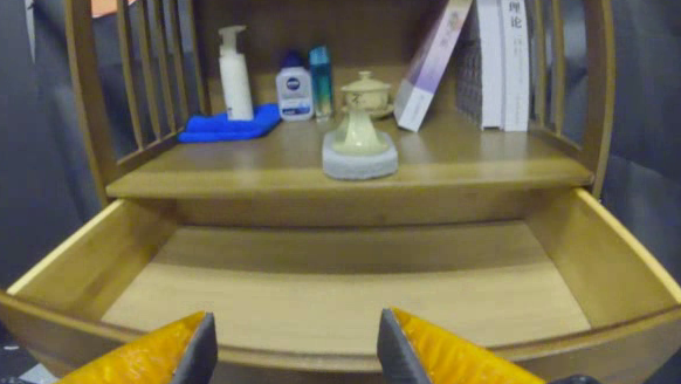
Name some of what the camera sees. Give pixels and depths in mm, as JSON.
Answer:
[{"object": "lidded cup", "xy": [366, 91], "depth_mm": 576}, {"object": "blue cloth", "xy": [232, 125], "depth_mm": 544}, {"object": "countertop", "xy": [477, 166], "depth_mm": 374}, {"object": "white pump bottle", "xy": [236, 74], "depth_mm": 576}]

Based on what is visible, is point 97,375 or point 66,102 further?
point 66,102

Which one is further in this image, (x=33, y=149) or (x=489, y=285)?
(x=33, y=149)

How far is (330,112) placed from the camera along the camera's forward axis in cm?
65.1

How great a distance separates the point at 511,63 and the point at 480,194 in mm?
213

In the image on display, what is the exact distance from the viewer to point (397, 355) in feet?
0.389

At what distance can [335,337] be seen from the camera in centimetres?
31.0

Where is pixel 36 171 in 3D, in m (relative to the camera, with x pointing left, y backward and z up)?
(0.922, -0.874, 0.052)

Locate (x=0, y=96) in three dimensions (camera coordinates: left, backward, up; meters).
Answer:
(0.971, -0.711, 0.297)

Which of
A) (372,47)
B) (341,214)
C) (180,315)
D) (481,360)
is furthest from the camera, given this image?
(372,47)

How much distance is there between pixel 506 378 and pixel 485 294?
28.0 centimetres

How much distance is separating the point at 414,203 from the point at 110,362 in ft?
1.348

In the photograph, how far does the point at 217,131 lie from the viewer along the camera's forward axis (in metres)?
0.544

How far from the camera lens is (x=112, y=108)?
0.962m

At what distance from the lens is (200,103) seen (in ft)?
2.137

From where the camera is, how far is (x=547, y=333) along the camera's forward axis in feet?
0.928

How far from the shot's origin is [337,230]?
19.12 inches

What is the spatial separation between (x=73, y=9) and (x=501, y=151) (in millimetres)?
525
